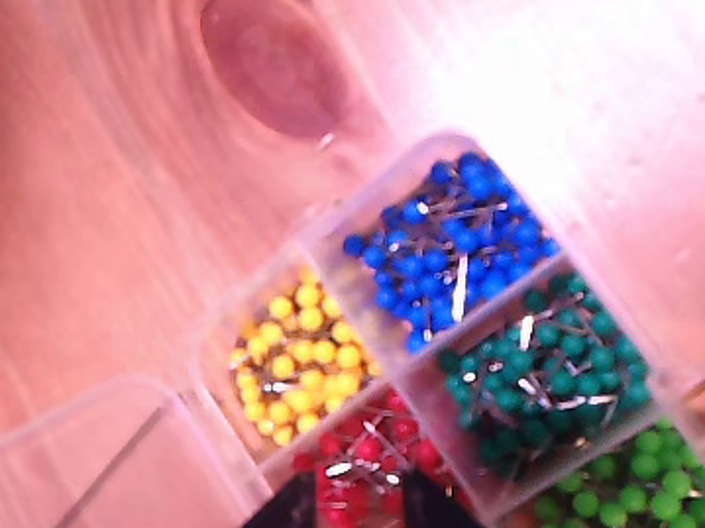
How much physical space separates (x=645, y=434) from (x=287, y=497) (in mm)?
52

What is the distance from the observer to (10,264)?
17.7 centimetres

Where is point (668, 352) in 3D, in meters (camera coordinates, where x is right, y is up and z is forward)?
(0.048, -0.013, 0.135)

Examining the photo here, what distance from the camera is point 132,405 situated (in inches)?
6.59

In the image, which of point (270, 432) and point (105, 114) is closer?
point (270, 432)

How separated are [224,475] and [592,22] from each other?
92 mm

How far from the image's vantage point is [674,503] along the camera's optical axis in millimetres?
123

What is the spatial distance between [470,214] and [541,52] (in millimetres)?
28

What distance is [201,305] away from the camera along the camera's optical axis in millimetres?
162

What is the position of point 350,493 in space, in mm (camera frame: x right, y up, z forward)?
(0, -38, 145)

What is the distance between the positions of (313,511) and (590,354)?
0.047 meters

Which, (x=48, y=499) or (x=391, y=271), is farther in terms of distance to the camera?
(x=48, y=499)

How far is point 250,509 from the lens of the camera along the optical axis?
0.142 m

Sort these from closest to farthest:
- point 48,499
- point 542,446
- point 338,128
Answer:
point 542,446
point 338,128
point 48,499

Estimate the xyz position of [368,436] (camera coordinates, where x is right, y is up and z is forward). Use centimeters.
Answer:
(0.3, -2.8, 14.4)

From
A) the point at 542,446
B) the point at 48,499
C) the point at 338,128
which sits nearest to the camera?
the point at 542,446

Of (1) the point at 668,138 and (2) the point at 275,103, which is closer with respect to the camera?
(1) the point at 668,138

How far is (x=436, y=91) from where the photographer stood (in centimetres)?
14.7

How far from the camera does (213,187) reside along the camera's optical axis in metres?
0.161

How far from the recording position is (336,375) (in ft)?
0.472

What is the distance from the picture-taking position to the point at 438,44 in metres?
0.147

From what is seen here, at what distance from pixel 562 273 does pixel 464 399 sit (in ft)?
0.079

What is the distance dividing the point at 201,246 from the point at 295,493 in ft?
0.188
